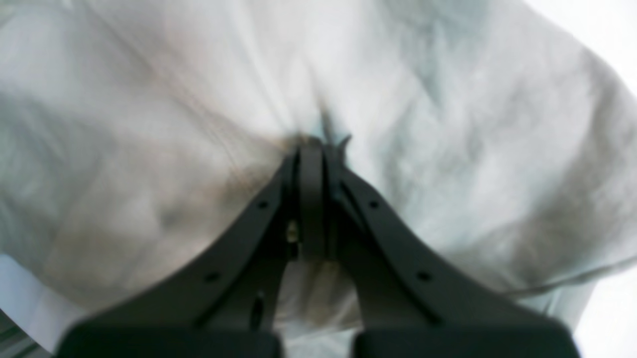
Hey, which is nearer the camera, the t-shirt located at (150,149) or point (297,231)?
point (297,231)
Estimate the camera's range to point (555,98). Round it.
11 cm
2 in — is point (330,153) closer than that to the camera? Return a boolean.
false
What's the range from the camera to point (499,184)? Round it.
11 cm
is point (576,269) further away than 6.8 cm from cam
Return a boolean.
true
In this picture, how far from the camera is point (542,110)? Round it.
11 cm
